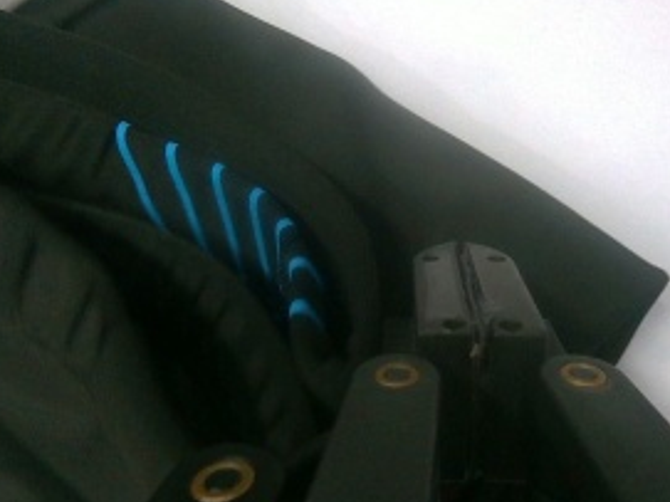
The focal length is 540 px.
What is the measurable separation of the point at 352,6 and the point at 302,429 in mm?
139

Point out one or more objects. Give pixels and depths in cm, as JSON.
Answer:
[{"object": "garment", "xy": [30, 337], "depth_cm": 13.9}]

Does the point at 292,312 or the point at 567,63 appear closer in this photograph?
the point at 292,312

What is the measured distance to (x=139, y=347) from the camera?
129 millimetres

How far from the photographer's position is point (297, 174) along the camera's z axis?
0.145 meters

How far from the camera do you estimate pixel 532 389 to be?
0.238ft

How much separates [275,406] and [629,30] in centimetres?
15.1

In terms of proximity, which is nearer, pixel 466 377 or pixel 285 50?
pixel 466 377

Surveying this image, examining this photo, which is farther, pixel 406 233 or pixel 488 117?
pixel 488 117

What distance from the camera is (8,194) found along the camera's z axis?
15.9 cm

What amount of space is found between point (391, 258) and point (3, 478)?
0.100 meters

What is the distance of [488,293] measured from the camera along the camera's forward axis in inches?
3.38

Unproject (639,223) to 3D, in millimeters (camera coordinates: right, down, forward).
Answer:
(79, -7, 132)

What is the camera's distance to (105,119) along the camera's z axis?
0.163 m

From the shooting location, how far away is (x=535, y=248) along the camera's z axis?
116 millimetres

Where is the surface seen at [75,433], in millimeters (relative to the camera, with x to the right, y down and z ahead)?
(-58, 42, 129)

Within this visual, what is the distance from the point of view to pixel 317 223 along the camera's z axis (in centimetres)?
13.4

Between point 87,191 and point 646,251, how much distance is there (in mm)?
154
